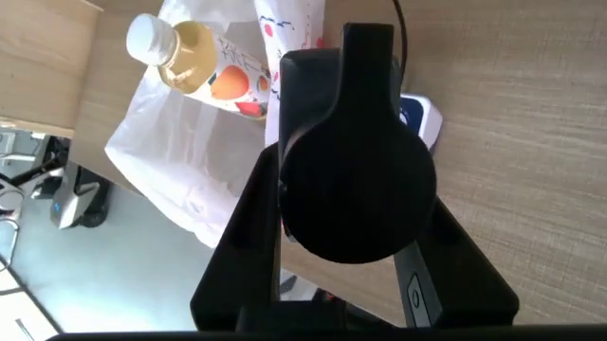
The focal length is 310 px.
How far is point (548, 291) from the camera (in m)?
0.238
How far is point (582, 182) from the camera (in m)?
0.236
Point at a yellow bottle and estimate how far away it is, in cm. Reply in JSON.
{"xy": [207, 69], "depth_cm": 27.6}
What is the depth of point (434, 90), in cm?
30.0
